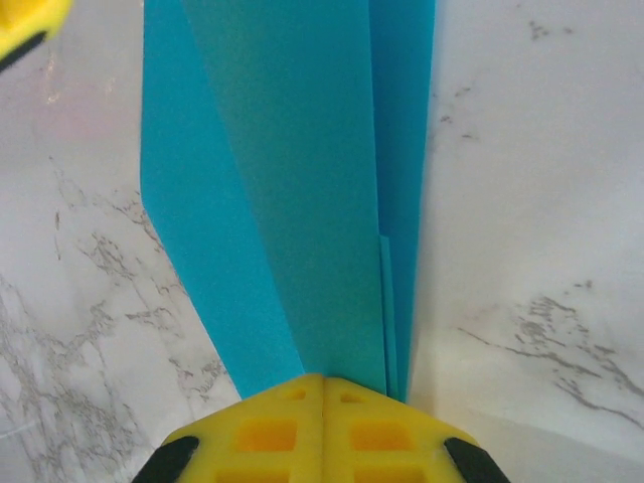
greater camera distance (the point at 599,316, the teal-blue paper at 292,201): teal-blue paper at 292,201
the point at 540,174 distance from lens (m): 0.066
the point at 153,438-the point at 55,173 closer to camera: point at 153,438
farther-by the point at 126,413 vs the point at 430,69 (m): 0.080
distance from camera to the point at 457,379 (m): 0.077
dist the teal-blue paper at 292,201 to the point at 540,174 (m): 0.051
